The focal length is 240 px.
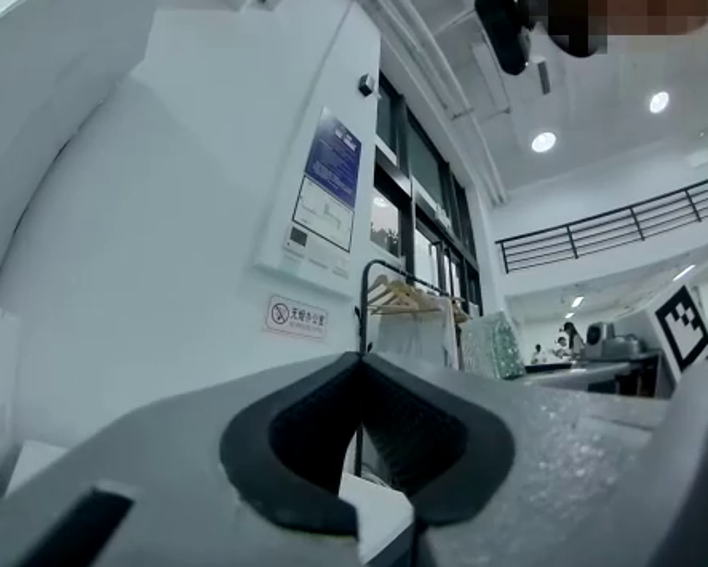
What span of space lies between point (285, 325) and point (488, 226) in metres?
5.337

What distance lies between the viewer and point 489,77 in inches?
111.06

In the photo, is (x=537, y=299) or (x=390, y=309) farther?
(x=537, y=299)

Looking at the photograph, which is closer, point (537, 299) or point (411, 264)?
point (411, 264)

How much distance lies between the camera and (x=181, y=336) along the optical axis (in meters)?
0.528

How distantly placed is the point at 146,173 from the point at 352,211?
79.0 cm

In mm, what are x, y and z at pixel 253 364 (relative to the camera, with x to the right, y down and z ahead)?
(-286, 241, 670)

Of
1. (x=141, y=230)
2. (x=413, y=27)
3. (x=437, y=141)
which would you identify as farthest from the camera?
(x=437, y=141)

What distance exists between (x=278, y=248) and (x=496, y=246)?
5.823 meters

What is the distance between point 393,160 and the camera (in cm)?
237.6

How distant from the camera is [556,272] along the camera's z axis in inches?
173.54

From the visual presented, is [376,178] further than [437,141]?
No

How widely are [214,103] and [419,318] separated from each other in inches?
51.03

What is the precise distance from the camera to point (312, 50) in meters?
0.989

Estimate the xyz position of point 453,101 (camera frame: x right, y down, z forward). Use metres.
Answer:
(1.651, -2.926, 3.062)

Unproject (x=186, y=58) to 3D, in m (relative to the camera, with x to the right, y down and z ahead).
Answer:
(-0.575, -0.713, 0.485)

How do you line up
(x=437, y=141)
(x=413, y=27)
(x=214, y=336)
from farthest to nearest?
(x=437, y=141)
(x=413, y=27)
(x=214, y=336)

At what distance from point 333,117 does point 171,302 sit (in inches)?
42.55

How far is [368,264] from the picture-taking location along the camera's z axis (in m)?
1.088

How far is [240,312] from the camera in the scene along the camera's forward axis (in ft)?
2.169

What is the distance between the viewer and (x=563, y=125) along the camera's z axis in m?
3.330

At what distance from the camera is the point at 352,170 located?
1.086 meters

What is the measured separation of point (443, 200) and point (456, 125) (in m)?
1.432
